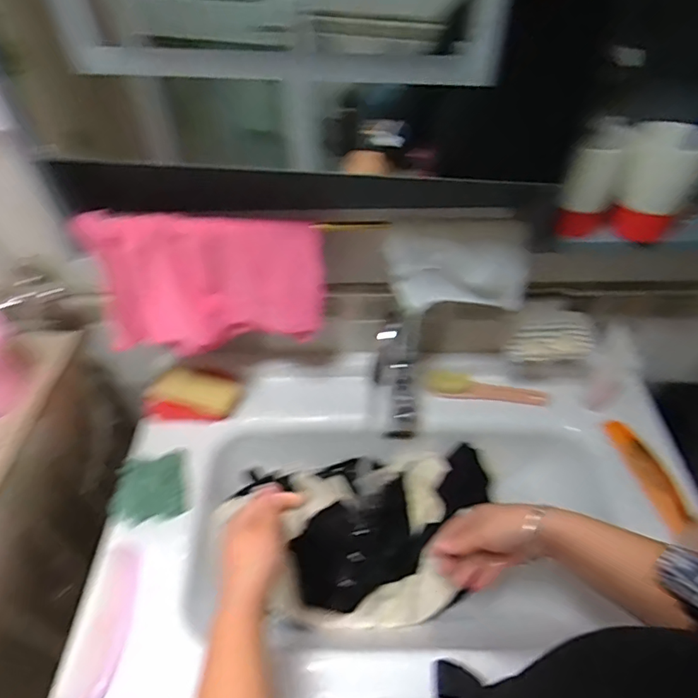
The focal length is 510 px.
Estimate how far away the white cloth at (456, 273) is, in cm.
59.2
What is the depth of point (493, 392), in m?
0.816
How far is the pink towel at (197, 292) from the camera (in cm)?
62.2
